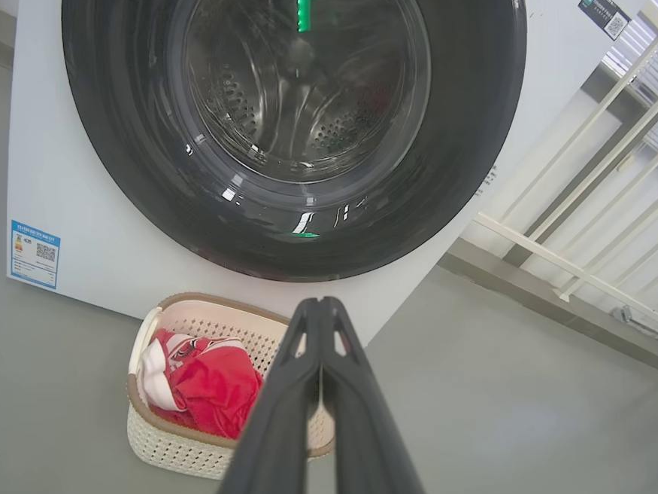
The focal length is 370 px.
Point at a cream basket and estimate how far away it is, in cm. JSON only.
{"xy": [174, 446], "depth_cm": 44.1}
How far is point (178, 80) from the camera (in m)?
0.447
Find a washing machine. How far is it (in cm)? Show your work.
Position in the image: (271, 132)
Edges: (9, 163), (520, 163)
Span in pixels = 520 - 9 = 511 px
Real span: about 68.5 cm
Distance from the camera = focal length * real span / span in pixels = 370 * 68.5 / 511 = 49.6 cm
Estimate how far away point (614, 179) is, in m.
1.644
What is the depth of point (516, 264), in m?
1.945
